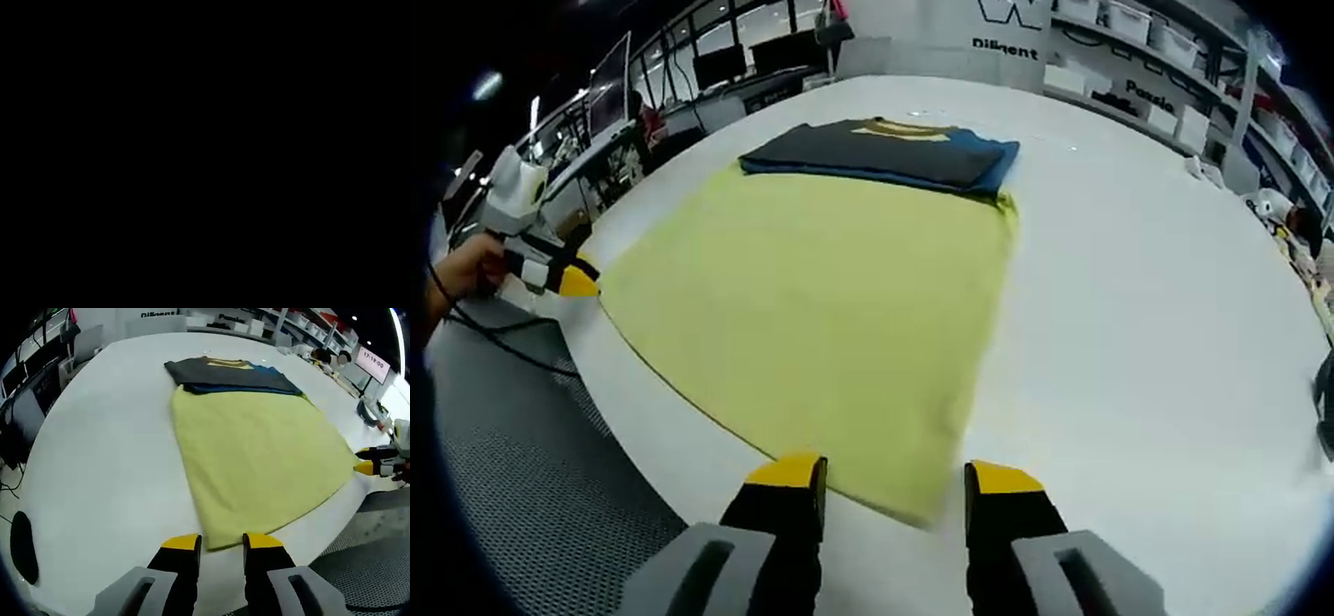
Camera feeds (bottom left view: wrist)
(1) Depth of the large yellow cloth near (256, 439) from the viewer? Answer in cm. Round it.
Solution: 19 cm.
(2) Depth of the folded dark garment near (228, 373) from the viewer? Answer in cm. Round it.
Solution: 30 cm.
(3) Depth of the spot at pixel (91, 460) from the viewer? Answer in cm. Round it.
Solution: 15 cm.
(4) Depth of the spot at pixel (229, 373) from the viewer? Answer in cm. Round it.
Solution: 30 cm.
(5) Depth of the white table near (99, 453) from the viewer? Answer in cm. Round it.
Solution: 16 cm.
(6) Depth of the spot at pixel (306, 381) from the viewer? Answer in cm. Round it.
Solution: 45 cm.
